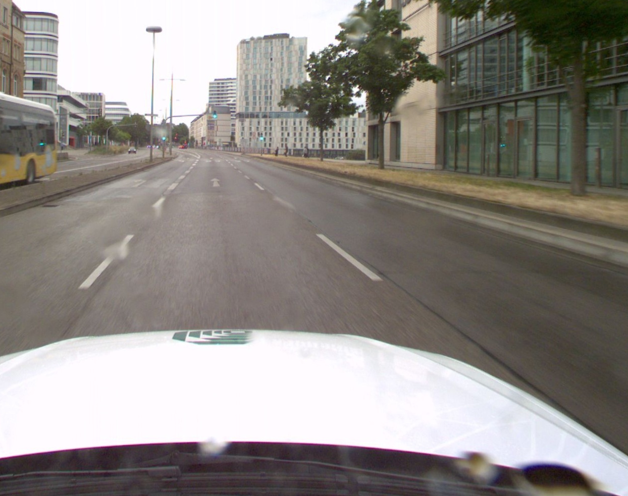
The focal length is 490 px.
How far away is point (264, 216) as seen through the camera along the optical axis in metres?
11.0

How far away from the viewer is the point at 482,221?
10.4 meters

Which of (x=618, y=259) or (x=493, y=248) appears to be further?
(x=493, y=248)

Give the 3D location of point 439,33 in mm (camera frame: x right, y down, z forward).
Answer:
(8076, -13841, 32615)

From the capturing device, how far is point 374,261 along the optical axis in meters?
6.98

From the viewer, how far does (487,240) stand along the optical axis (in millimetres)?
8855

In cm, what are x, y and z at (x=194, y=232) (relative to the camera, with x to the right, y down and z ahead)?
(-217, -23, 863)

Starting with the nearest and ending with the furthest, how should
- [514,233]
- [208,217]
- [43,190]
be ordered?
[514,233] < [208,217] < [43,190]

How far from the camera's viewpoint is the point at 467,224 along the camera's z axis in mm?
10830

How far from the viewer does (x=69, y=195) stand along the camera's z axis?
47.5 ft

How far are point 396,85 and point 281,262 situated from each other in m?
22.9

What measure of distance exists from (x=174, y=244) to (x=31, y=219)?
414 centimetres

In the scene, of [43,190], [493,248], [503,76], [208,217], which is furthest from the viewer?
[503,76]

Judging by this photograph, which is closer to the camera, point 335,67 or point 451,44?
point 335,67

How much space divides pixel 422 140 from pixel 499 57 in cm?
947

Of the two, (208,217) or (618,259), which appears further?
(208,217)

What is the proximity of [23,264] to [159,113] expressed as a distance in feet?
127

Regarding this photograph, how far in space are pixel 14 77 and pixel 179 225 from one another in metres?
48.0

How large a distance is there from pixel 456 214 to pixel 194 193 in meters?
8.21

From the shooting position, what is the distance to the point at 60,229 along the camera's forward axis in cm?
846

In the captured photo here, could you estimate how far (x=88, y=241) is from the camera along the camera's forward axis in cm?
753

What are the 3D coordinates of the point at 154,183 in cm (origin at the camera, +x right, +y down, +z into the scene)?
(-672, -253, 1965)

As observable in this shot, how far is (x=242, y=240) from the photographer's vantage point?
8.09 metres
